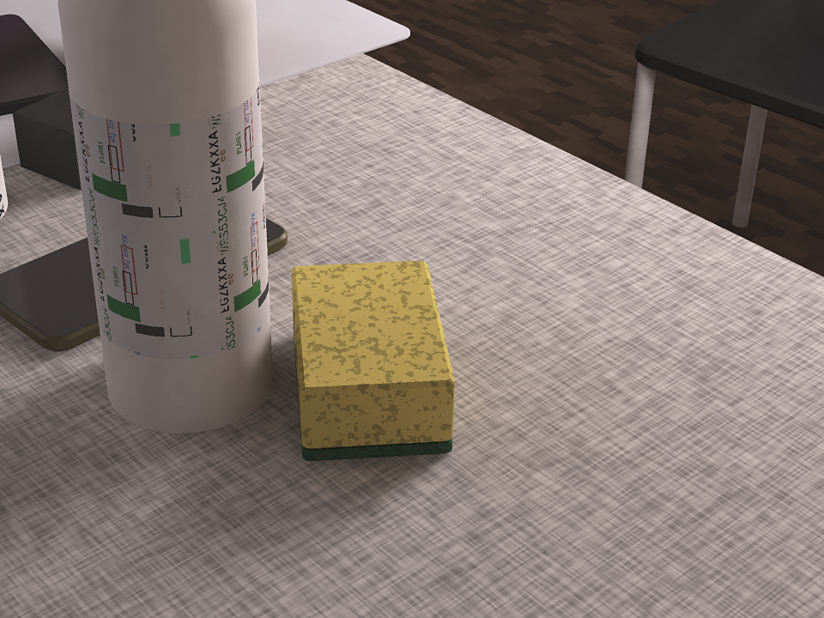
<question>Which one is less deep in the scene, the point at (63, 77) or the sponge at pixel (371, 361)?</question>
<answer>It's the sponge at pixel (371, 361).</answer>
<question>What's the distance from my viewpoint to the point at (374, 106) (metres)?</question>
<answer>That's 0.897 metres.</answer>
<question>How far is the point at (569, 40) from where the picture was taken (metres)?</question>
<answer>I'd say 3.242 metres.</answer>
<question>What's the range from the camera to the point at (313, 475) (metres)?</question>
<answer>About 0.591 metres from the camera.</answer>
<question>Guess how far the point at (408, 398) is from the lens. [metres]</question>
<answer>About 0.584 metres from the camera.</answer>
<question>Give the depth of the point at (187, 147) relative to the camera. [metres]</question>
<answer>Looks like 0.538 metres.</answer>
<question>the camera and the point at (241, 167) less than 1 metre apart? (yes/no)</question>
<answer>yes</answer>
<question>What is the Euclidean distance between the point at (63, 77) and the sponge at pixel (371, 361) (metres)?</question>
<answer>Just about 0.410 metres.</answer>
